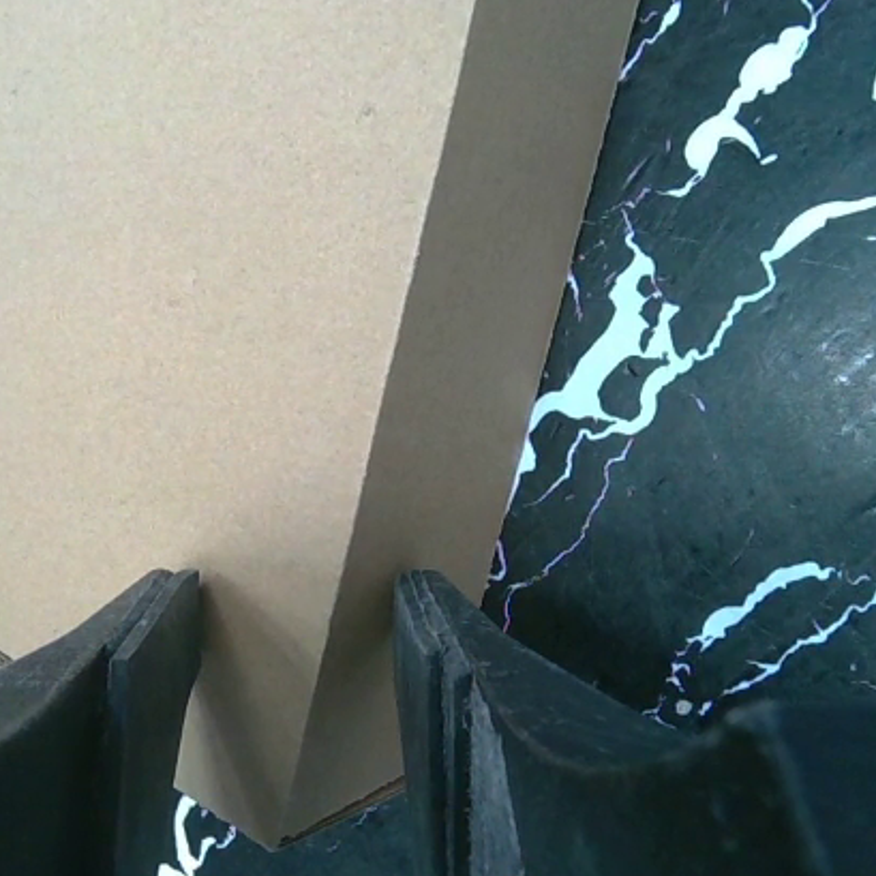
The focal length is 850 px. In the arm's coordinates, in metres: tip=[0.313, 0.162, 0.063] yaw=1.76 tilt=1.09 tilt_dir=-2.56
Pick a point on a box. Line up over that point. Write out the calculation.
Box: at (204, 247)
Where the gripper would land: (292, 586)
Gap right in the picture ≈ -0.009 m
Gap up in the picture ≈ 0.060 m
Picture right, in the arm's axes = (cos(yaw), sin(yaw)) = (cos(1.76), sin(1.76)) = (-0.188, 0.982)
Picture up, in the arm's axes = (-sin(yaw), cos(yaw)) = (-0.982, -0.188)
Move = gap right × picture right + gap up × picture up = -0.009 × (-0.188, 0.982) + 0.060 × (-0.982, -0.188) = (-0.057, -0.020) m
Goal = tip + move = (0.313, 0.162) + (-0.057, -0.020) = (0.256, 0.142) m
Distance to move = √((-0.057)² + (-0.020)²) = 0.060 m
Lined up already (within 0.02 m)? 0.060 ≥ 0.02, so no
